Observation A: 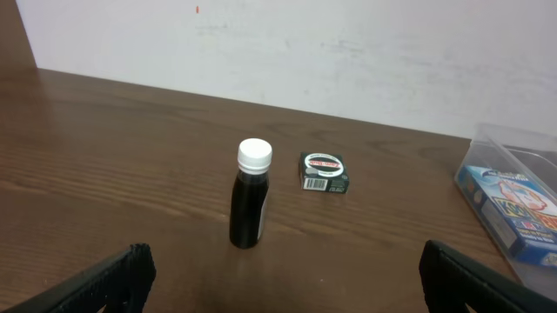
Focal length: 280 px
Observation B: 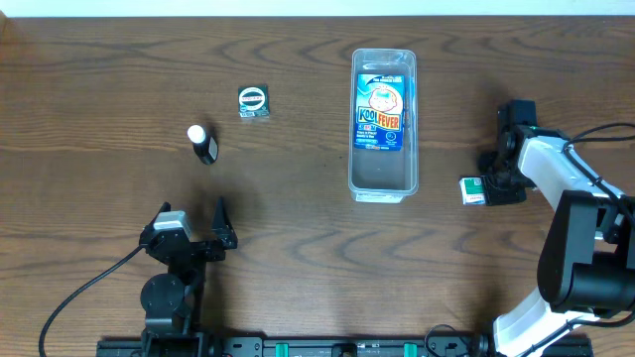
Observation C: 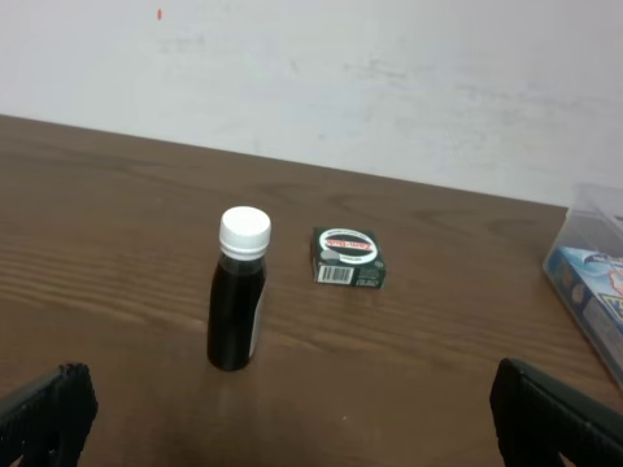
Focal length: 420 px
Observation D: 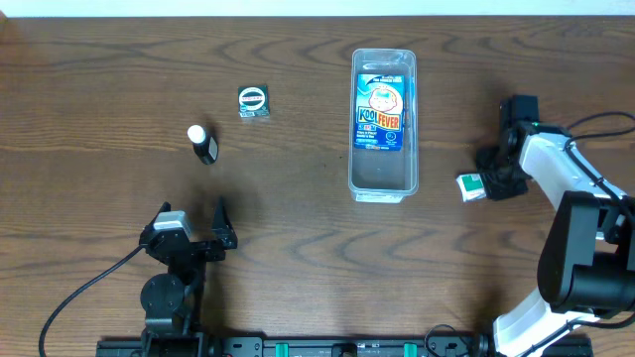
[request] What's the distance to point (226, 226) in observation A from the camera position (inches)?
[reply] 12.4
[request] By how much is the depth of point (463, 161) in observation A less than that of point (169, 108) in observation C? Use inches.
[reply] 5.1
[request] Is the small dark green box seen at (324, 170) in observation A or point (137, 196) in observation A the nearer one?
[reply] point (137, 196) in observation A
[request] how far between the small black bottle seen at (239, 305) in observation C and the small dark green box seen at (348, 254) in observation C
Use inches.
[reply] 6.0
